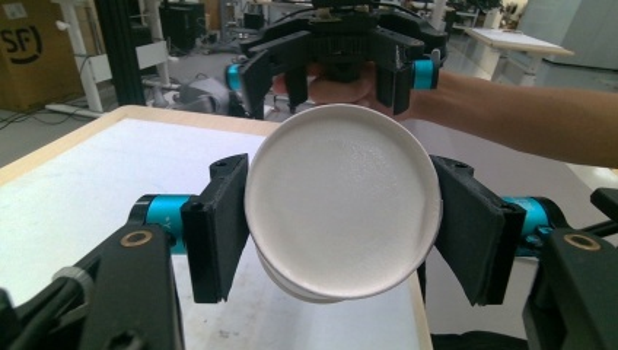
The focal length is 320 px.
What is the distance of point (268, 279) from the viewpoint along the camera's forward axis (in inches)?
12.27

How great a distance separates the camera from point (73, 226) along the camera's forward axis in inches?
13.69

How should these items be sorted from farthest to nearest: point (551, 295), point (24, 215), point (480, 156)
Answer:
point (480, 156) > point (24, 215) > point (551, 295)

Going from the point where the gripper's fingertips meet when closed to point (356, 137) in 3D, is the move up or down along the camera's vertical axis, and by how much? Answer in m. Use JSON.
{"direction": "up", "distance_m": 0.019}

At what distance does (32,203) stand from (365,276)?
448mm

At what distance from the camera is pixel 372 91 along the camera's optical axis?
258 mm

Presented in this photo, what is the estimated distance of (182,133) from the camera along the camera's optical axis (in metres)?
0.569

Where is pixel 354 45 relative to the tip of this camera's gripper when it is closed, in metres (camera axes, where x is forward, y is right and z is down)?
(0.101, 0.022, -0.095)

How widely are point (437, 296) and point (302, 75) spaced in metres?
1.107

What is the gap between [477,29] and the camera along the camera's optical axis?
3.232 metres

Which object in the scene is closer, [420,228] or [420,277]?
[420,228]

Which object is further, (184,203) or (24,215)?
(24,215)

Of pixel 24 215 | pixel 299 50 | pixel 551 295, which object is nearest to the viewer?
pixel 551 295

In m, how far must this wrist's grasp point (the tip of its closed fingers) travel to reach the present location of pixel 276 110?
2.306

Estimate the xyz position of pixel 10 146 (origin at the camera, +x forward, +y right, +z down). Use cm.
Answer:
(164.3, -156.1, -14.8)

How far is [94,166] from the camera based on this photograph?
45.3cm

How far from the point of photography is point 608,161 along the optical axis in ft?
1.032

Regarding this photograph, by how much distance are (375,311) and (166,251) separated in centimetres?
26.8

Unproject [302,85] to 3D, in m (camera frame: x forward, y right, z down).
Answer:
(0.237, -0.005, -0.067)

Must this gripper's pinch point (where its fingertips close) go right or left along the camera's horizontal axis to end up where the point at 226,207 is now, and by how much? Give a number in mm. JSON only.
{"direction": "left", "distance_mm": 31}

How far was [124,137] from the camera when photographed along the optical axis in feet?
1.755

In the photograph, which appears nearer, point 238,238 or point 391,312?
point 238,238

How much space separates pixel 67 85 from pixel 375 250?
2.740 metres

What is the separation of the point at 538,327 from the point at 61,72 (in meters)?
2.745

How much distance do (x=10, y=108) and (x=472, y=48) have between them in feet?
14.836

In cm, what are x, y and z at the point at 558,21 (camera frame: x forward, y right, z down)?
(372.2, 296.1, -182.2)

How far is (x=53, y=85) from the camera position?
2.072 metres
